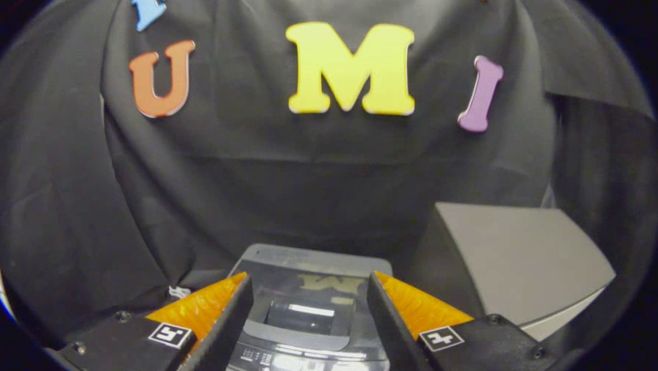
Give the depth of point x=399, y=240 relative to the camera. Roughly is fine.
0.81 m
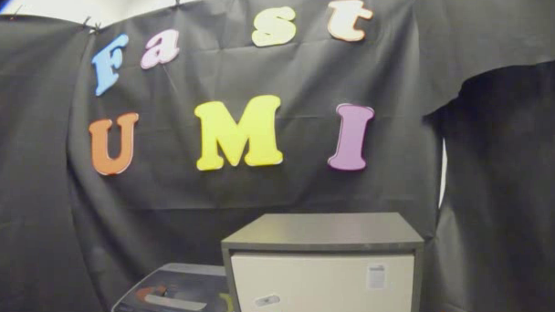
Give the depth of point x=157, y=189 relative to the camera. Roughly is fine.
1.19 m
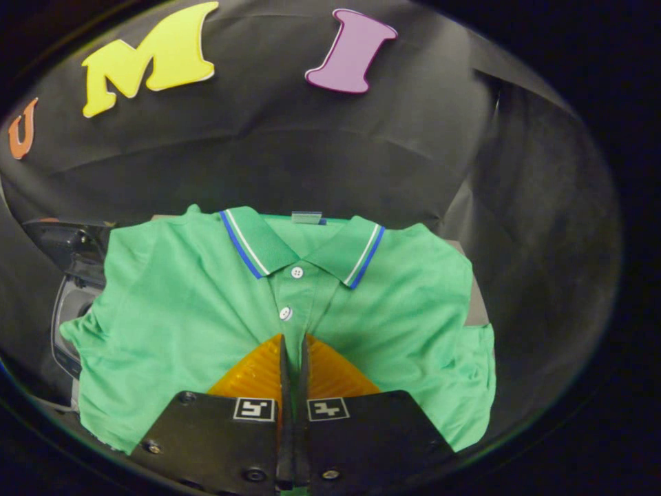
Give the depth of point x=426, y=193 relative to the camera. Roughly is fine.
0.52 m
